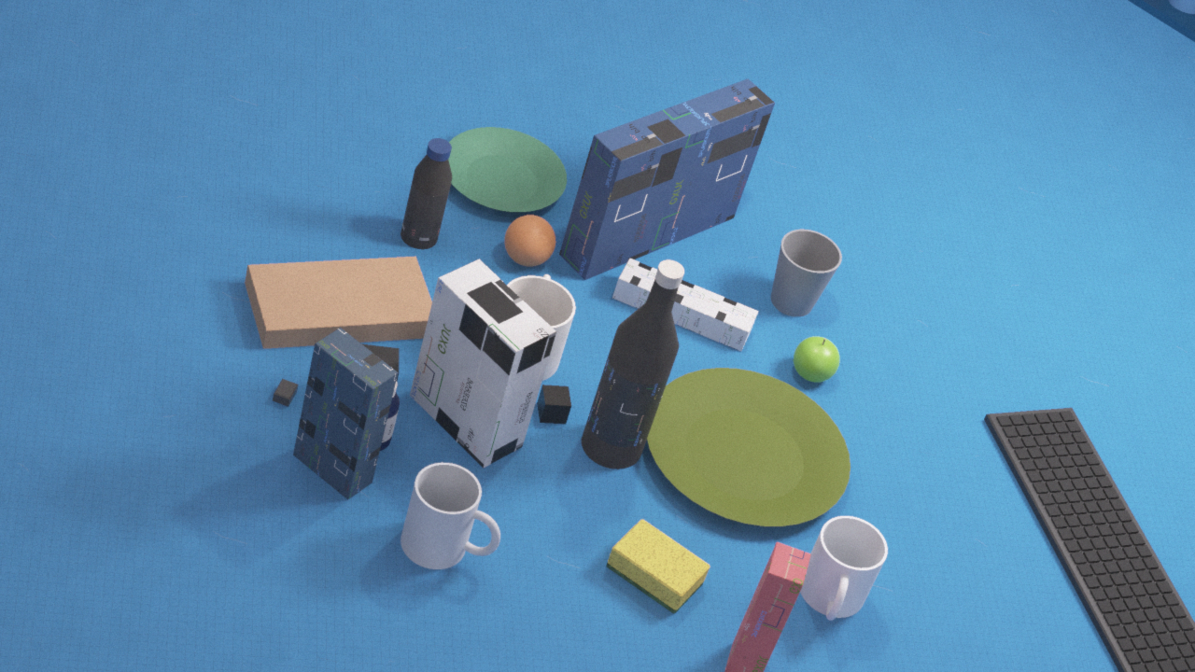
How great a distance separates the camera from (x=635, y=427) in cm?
267.8

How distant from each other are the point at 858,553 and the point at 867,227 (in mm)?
650

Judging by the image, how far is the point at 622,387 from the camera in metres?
2.635

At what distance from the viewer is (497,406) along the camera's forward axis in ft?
8.563

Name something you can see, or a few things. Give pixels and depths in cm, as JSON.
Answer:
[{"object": "box", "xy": [665, 177], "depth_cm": 291.1}, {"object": "bottle", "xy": [635, 376], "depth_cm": 261.7}]

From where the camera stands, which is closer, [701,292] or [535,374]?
[535,374]

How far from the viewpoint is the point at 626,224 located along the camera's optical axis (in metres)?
2.927

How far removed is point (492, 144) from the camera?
10.140 feet

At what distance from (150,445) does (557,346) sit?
51.2cm

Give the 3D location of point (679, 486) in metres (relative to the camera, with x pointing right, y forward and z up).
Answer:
(0.098, 2.702, -0.181)

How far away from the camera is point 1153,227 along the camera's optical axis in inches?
130.45

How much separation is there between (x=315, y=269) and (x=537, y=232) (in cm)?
29.5

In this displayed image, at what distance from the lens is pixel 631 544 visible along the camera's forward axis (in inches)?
102.37

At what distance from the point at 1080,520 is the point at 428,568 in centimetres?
84.1

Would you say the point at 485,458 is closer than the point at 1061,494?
Yes

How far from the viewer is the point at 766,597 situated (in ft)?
8.013

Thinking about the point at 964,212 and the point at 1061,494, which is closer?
the point at 1061,494

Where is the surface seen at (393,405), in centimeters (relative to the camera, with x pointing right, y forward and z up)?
(-23.7, 262.0, -8.1)
